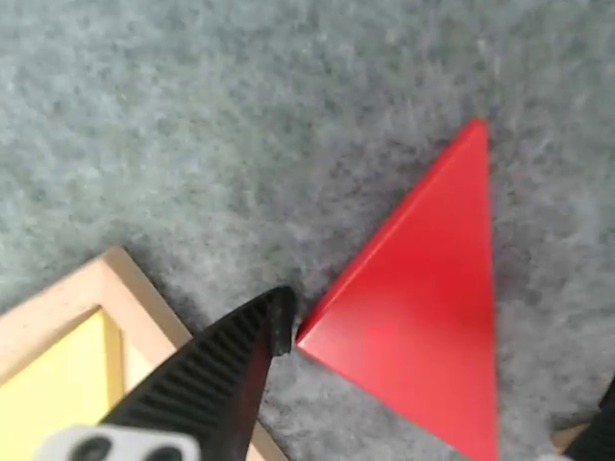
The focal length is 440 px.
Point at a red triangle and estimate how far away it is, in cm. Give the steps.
Position in the image: (402, 326)
Edges: (325, 295), (492, 289)
Size in pixels = sqrt((492 - 325)^2 + (295 - 289)^2) = 167 px
Actual size ≈ 3.8 cm
Distance from the camera = focal length * actual size / size in pixels = 440 * 3.8 / 167 = 10.0 cm
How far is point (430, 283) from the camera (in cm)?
9.9
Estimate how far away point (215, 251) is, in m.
0.11
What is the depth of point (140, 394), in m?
0.08
